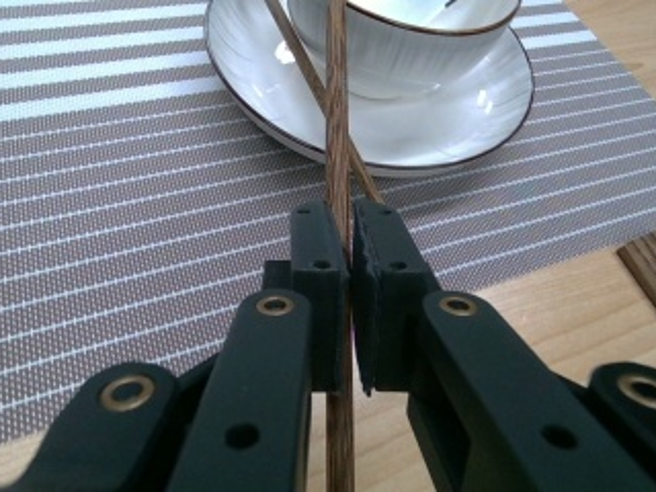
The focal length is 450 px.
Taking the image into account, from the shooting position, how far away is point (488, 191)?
0.246m

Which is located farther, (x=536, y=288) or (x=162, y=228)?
(x=536, y=288)

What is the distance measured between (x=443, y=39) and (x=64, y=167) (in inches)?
7.11

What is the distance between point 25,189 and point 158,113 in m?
0.074

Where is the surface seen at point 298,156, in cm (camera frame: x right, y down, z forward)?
(-1.6, -4.7, 23.4)

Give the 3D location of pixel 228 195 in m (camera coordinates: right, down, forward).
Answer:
(-0.048, -0.024, 0.214)

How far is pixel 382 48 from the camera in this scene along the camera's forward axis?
0.191 m

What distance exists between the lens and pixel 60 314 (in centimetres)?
17.3

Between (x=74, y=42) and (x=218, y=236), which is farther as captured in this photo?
(x=74, y=42)

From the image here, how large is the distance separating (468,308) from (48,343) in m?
0.162

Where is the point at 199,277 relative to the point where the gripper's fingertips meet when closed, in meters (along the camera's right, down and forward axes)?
(-0.061, 0.006, 0.077)

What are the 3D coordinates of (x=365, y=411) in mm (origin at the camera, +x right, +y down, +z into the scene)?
(15, 66, 177)

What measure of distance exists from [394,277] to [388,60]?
14.5 centimetres

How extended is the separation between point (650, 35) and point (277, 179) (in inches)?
13.26

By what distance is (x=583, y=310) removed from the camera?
22.0 centimetres

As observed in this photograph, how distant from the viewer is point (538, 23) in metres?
0.337

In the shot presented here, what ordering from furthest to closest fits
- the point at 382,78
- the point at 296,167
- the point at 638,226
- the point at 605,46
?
1. the point at 605,46
2. the point at 638,226
3. the point at 296,167
4. the point at 382,78

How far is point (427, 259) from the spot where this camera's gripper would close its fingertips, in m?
0.111

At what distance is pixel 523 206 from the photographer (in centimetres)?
24.5

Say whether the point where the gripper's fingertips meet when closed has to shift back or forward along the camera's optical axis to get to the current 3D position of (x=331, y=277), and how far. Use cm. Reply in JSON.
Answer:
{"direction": "back", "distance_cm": 3.3}

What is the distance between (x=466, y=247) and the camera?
225 millimetres

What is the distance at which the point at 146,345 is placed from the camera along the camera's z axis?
17.3cm

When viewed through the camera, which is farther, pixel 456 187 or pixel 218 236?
pixel 456 187

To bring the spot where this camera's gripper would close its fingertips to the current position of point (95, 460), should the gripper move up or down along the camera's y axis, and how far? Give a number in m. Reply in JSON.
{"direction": "down", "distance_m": 0.016}

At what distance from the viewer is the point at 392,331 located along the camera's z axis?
0.271 ft

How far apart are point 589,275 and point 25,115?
0.296m

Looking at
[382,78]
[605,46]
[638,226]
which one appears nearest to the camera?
[382,78]
